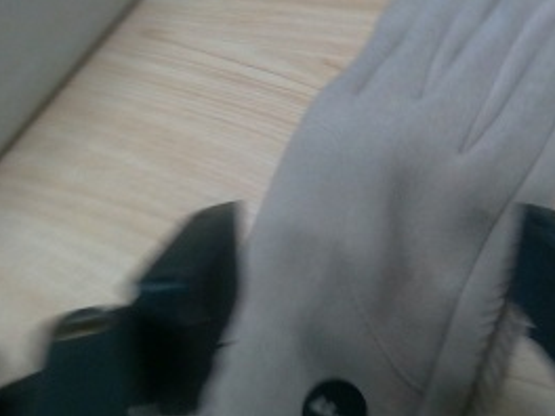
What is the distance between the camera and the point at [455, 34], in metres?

Maybe 0.135 m.

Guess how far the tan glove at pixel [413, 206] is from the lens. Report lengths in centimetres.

Close to 10.6 cm.

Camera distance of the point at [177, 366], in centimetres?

Maybe 6.7 cm.

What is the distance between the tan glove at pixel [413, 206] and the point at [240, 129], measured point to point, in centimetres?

Roughly 11.5 cm.

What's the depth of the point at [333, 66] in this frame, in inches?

8.2 in from the camera.

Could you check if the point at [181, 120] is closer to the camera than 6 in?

No.

